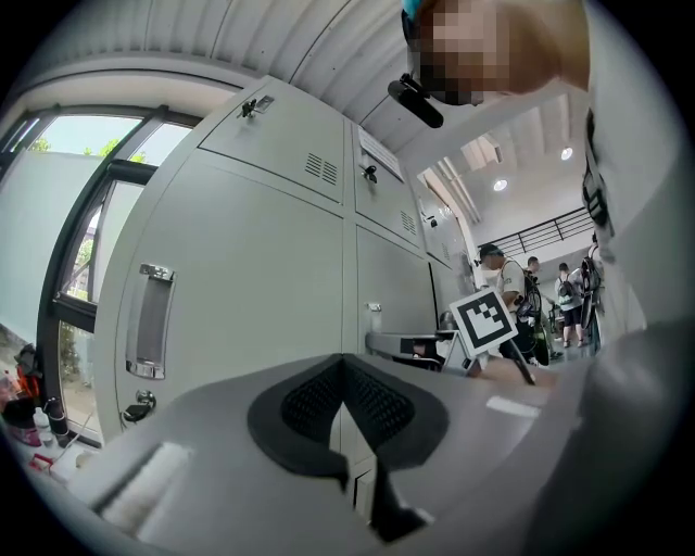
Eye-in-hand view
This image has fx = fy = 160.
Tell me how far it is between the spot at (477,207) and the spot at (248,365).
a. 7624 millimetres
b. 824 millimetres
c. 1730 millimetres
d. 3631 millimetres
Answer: a. 7624 millimetres
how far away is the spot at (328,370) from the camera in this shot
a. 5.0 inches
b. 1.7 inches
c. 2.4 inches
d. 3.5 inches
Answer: d. 3.5 inches
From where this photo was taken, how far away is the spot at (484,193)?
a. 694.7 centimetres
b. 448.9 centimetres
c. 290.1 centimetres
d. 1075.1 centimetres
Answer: b. 448.9 centimetres
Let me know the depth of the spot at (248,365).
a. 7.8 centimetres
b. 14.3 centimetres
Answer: b. 14.3 centimetres
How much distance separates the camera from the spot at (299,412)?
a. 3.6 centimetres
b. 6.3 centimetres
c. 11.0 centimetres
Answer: b. 6.3 centimetres
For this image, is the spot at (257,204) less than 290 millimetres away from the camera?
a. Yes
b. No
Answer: a. Yes
